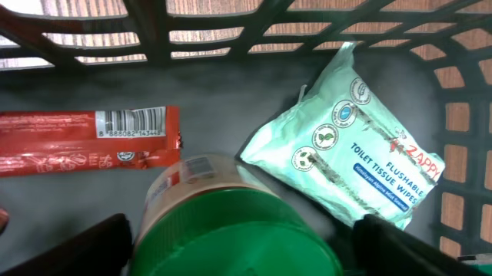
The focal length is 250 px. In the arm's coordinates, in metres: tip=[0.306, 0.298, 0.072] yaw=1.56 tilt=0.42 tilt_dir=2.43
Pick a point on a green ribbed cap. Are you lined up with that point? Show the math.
Green ribbed cap: at (233, 233)
Spot straight below the gripper: (244, 226)
Error right in the image ≈ -0.010 m
Error up in the image ≈ 0.013 m, ignoring height (the point only appears below the landing spot because of the viewpoint)
Image right, in the arm's axes = (cos(yaw), sin(yaw)) = (cos(1.56), sin(1.56)) = (0.011, 1.000)
Image up, in the arm's axes = (-sin(yaw), cos(yaw)) = (-1.000, 0.011)
Move = error right × image right + error up × image up = -0.010 × (0.011, 1.000) + 0.013 × (-1.000, 0.011) = (-0.013, -0.010) m
Goal = tip + move = (0.306, 0.298) + (-0.013, -0.010) = (0.293, 0.288) m
Length of the move = √((-0.013)² + (-0.010)²) = 0.016 m
Lined up (within 0.02 m)? 0.016 < 0.02, so yes
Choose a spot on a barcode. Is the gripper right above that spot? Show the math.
Barcode: at (139, 123)
Spot straight below the gripper: (244, 226)
Error right in the image ≈ -0.040 m
Error up in the image ≈ 0.037 m
Image right, in the arm's axes = (cos(yaw), sin(yaw)) = (cos(1.56), sin(1.56)) = (0.011, 1.000)
Image up, in the arm's axes = (-sin(yaw), cos(yaw)) = (-1.000, 0.011)
Move = error right × image right + error up × image up = -0.040 × (0.011, 1.000) + 0.037 × (-1.000, 0.011) = (-0.037, -0.040) m
Goal = tip + move = (0.306, 0.298) + (-0.037, -0.040) = (0.269, 0.258) m
Length of the move = √((-0.037)² + (-0.040)²) = 0.054 m
Lined up (within 0.02 m)? 0.054 ≥ 0.02, so no
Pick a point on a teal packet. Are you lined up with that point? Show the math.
Teal packet: at (337, 148)
Spot straight below the gripper: (244, 226)
Error right in the image ≈ 0.059 m
Error up in the image ≈ 0.024 m
Image right, in the arm's axes = (cos(yaw), sin(yaw)) = (cos(1.56), sin(1.56)) = (0.011, 1.000)
Image up, in the arm's axes = (-sin(yaw), cos(yaw)) = (-1.000, 0.011)
Move = error right × image right + error up × image up = 0.059 × (0.011, 1.000) + 0.024 × (-1.000, 0.011) = (-0.023, 0.059) m
Goal = tip + move = (0.306, 0.298) + (-0.023, 0.059) = (0.283, 0.357) m
Length of the move = √((-0.023)² + 0.059²) = 0.063 m
Lined up (within 0.02 m)? 0.063 ≥ 0.02, so no
